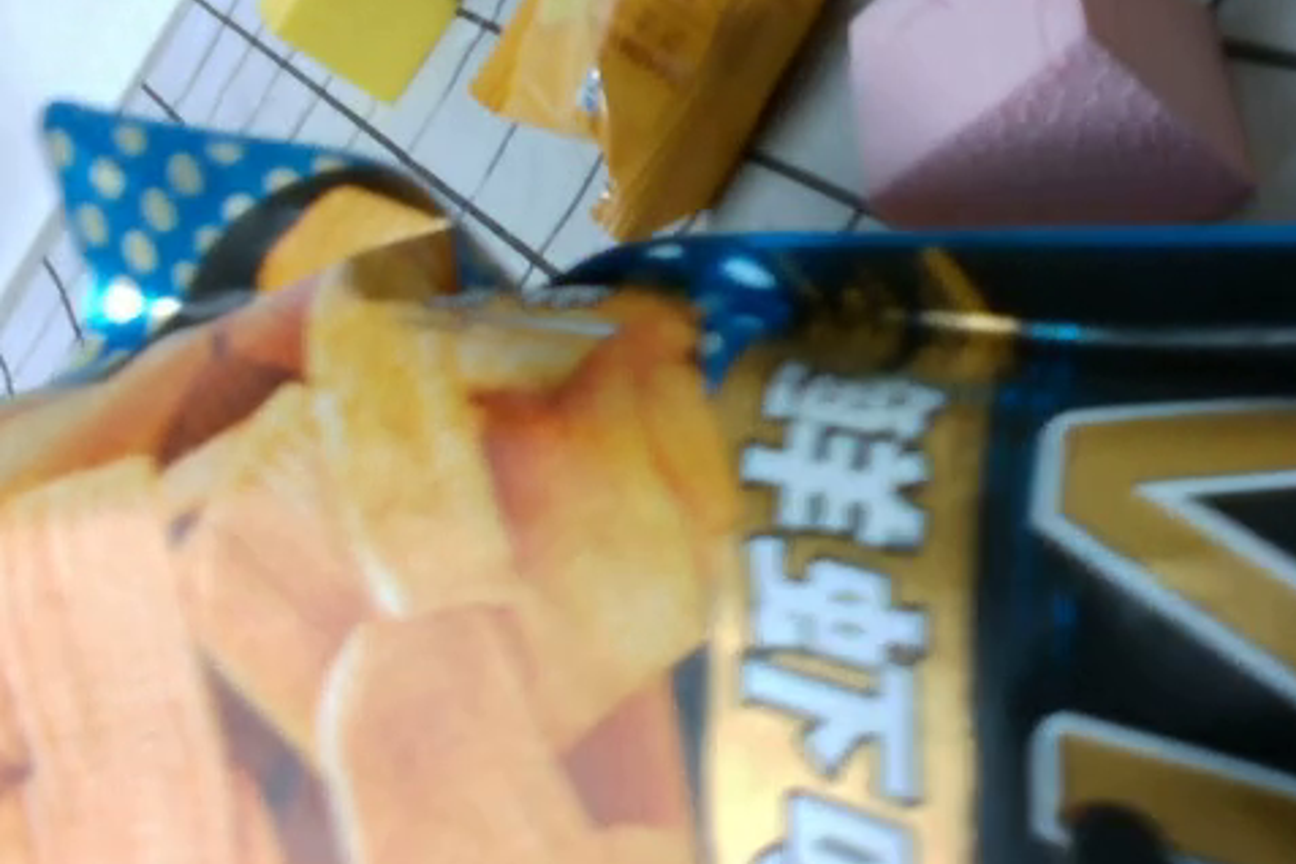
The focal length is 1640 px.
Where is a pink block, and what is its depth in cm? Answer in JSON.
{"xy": [1041, 80], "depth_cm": 19.0}
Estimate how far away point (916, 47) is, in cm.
21.0
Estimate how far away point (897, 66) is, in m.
0.211
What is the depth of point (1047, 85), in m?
0.191
